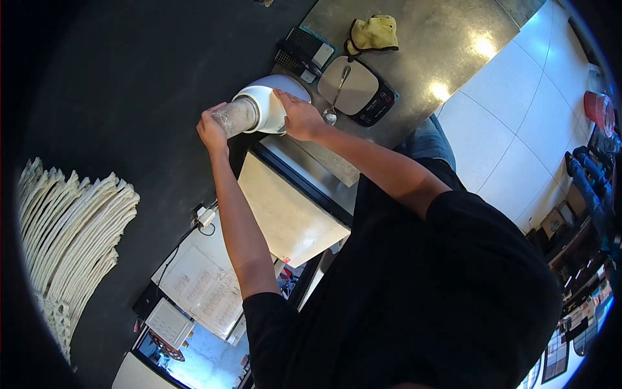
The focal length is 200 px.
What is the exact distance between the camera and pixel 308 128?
0.401m

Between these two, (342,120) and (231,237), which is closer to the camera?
(231,237)

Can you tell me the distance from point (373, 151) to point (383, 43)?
29.0 centimetres

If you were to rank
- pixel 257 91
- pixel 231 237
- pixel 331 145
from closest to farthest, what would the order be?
pixel 231 237
pixel 331 145
pixel 257 91

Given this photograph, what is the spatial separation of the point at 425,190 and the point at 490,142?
4.202 feet

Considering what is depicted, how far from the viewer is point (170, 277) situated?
2.292 ft

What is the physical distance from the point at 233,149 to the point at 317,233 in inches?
20.84

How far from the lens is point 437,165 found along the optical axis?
414mm

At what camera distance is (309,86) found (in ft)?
1.742

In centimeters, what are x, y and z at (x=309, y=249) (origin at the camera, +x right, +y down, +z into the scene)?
(-6.8, 24.8, 91.1)

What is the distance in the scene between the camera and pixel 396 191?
32.7cm

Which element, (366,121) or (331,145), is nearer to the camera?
(331,145)

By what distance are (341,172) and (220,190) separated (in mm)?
429

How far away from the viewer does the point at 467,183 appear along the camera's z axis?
1187mm

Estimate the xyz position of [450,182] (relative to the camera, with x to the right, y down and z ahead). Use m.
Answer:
(0.287, -0.030, 0.387)

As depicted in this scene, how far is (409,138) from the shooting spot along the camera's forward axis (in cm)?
56.6

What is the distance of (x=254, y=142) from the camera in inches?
27.88

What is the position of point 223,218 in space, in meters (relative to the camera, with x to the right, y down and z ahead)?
(-0.193, 0.043, 0.347)

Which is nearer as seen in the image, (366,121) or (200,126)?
(200,126)

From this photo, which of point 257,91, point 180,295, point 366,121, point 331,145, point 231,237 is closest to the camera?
point 231,237

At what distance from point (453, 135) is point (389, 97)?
882 millimetres

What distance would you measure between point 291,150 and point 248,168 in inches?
7.14

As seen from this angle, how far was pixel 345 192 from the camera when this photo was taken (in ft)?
2.631
